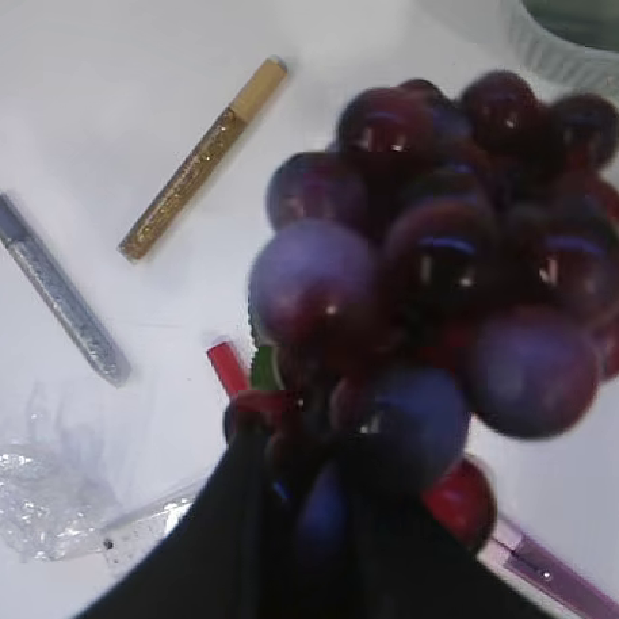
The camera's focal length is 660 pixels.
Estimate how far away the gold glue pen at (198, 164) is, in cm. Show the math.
Actual size ≈ 13.0 cm
Edge pixels: (127, 256), (280, 61)
Size in pixels = √((280 - 127)² + (256 - 61)²) = 248 px
Distance from the camera = focal length · actual size / size in pixels = 660 · 13.0 / 248 = 34.6 cm
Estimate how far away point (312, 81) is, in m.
0.35
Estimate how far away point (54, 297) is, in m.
0.37
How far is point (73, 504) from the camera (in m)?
0.38
